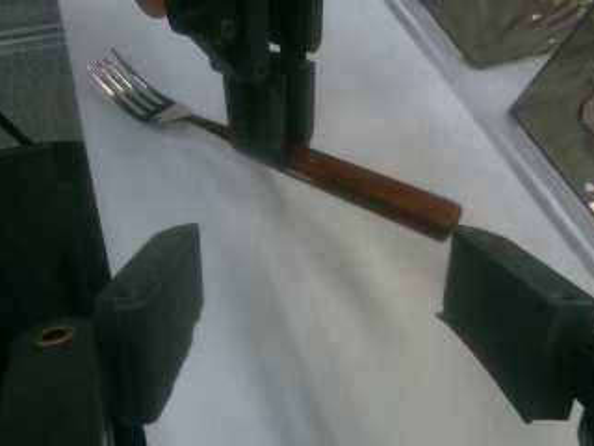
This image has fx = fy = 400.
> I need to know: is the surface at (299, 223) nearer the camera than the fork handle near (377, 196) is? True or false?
False
